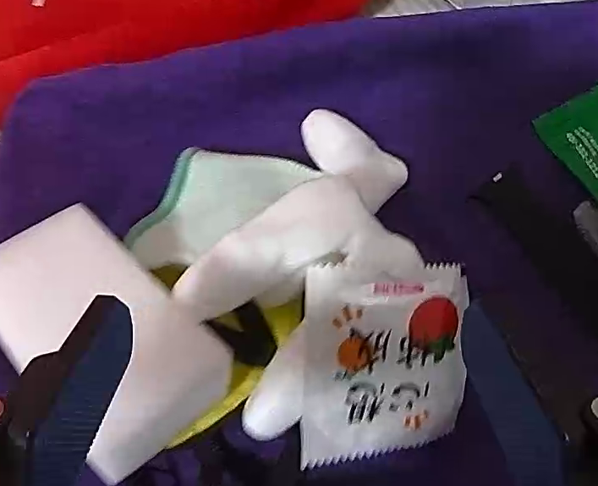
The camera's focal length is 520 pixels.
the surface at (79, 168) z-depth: 22cm
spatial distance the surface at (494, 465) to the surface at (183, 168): 17cm
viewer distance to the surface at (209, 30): 23cm
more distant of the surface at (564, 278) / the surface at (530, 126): the surface at (530, 126)
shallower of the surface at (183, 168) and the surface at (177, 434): the surface at (177, 434)
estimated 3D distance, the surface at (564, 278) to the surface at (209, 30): 20cm
